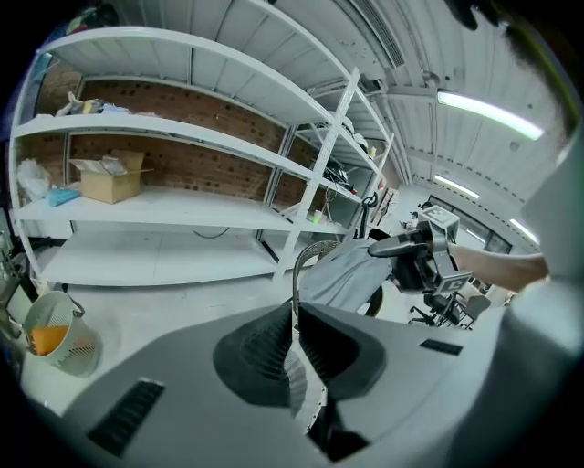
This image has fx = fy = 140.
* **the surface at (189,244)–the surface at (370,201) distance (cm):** 186
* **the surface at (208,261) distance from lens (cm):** 95
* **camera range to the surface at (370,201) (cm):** 142
